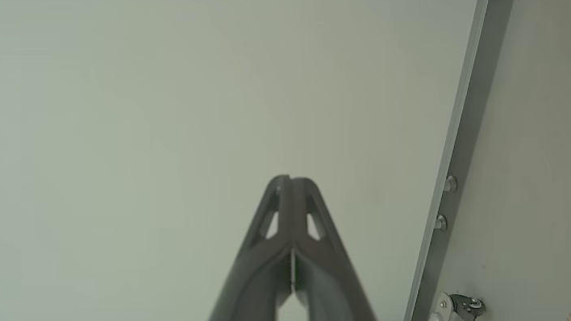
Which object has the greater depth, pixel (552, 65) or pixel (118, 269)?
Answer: pixel (118, 269)
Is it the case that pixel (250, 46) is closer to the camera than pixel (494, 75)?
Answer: yes
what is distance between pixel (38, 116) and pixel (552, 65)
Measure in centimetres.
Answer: 86.5 centimeters
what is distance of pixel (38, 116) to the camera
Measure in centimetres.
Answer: 66.9 centimeters
